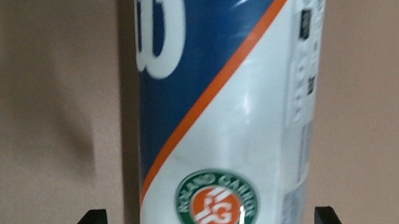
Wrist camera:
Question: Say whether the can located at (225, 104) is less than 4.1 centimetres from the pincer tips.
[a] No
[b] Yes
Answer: a

